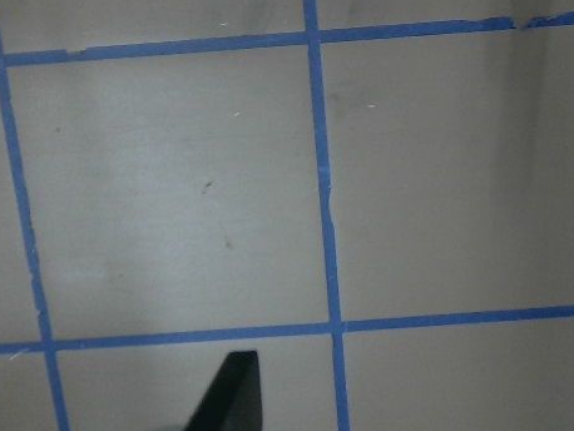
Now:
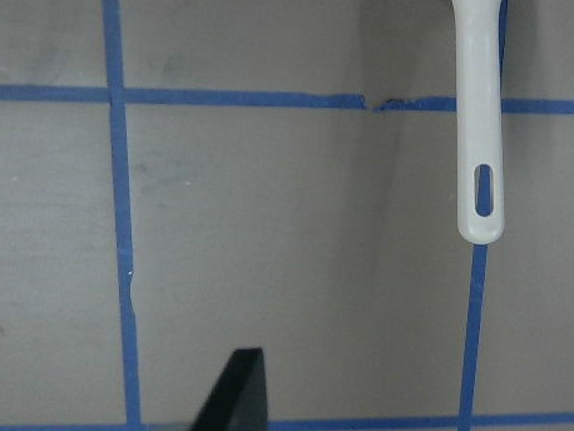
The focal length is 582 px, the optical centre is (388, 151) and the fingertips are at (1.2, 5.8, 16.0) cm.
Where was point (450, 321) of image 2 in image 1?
out of view
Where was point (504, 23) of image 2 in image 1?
out of view
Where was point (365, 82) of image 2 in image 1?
[512, 5]
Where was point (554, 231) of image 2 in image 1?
out of view
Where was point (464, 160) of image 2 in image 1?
out of view
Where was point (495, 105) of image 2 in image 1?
out of view
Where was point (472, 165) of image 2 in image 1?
out of view
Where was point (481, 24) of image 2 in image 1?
out of view
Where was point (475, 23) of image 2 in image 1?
out of view
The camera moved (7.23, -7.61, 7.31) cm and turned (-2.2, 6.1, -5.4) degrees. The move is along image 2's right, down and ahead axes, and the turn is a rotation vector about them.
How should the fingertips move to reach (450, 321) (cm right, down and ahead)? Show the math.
In image 1: out of view, so can't triangulate
Depth ≈ 41.6 cm
Right of the camera = (x - centre x) * depth / focal length = (450 - 388) * 41.6 / 582 = 4.4 cm
Down from the camera = (y - centre y) * depth / focal length = (321 - 151) * 41.6 / 582 = 12.2 cm
Offset = (right, down, depth) - fingertips = (4.4, 12.2, 41.6) - (1.2, 5.8, 16.0) = (3.2, 6.4, 25.6) cm
Between the fingers? no
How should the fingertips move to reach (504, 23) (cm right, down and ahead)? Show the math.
In image 1: out of view, so can't triangulate
Depth ≈ 37.0 cm
Right of the camera = (x - centre x) * depth / focal length = (504 - 388) * 37.0 / 582 = 7.4 cm
Down from the camera = (y - centre y) * depth / focal length = (23 - 151) * 37.0 / 582 = -8.1 cm
Offset = (right, down, depth) - fingertips = (7.4, -8.1, 37.0) - (1.2, 5.8, 16.0) = (6.2, -13.9, 21.0) cm
Between the fingers? no
